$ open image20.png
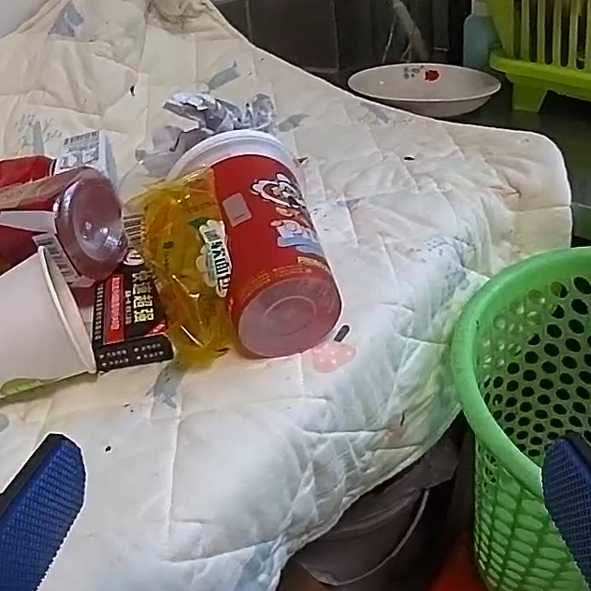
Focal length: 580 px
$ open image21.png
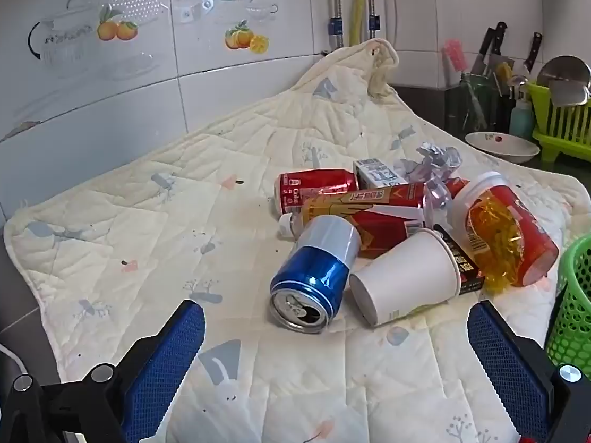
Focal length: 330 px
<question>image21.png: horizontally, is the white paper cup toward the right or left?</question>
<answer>right</answer>
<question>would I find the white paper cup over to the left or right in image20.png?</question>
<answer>left</answer>
